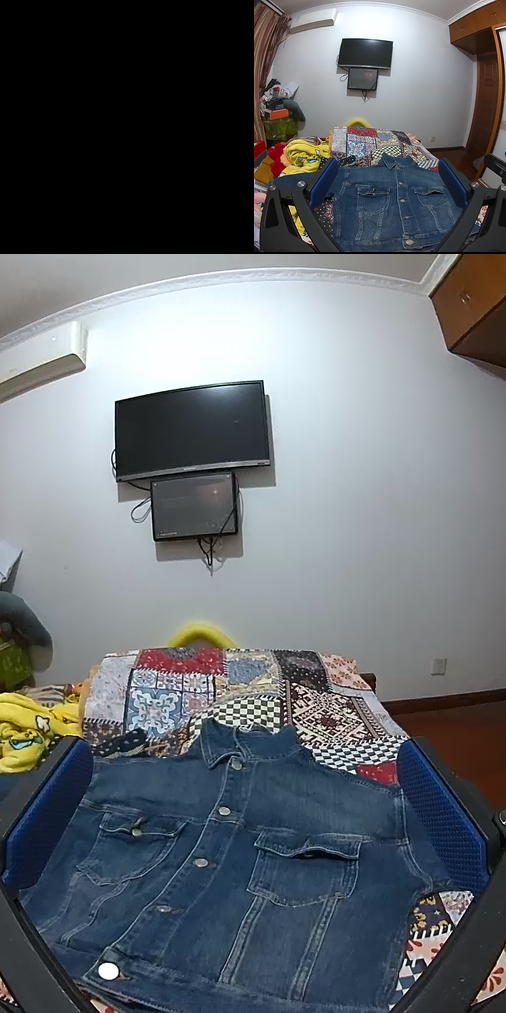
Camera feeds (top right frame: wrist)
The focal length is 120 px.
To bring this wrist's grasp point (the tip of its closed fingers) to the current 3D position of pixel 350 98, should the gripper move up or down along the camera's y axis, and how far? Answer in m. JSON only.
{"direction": "up", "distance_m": 0.419}

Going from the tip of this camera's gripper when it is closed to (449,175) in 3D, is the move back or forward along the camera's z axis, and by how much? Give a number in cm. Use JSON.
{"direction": "back", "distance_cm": 4.8}

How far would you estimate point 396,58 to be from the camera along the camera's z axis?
1488 mm

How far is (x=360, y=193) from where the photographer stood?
0.40 m

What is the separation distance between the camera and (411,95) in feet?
5.48

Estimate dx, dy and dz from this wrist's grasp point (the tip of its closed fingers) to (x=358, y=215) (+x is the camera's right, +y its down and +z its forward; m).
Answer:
(-0.082, 0.249, 0.163)

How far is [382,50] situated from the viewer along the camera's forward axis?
137.8cm

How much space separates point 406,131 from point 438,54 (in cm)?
141.4

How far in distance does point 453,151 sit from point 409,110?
1.25m

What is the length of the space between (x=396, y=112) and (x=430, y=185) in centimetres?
136.2

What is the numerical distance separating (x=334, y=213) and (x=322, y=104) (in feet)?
5.09

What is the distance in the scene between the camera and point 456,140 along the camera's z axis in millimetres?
2015

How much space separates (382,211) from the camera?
30.7 centimetres

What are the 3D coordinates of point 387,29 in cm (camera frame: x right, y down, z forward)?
(7.7, -143.0, 133.9)

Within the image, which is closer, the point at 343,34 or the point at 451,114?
the point at 343,34

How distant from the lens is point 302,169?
477 mm

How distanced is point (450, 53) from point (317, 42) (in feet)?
7.17

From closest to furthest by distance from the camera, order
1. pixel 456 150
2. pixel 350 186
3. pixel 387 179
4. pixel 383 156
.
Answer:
pixel 350 186 < pixel 387 179 < pixel 383 156 < pixel 456 150

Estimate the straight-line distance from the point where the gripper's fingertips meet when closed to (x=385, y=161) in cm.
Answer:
47.5

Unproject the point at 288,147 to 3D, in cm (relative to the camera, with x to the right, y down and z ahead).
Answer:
(-50.9, 11.8, 50.5)

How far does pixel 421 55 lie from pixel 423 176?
170.6 centimetres

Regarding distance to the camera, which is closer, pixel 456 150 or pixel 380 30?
pixel 380 30

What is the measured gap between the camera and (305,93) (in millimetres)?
1474

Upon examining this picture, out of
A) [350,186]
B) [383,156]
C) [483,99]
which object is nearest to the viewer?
[350,186]

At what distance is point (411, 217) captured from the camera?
0.25m

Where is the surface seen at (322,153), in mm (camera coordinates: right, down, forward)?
(-353, 170, 656)
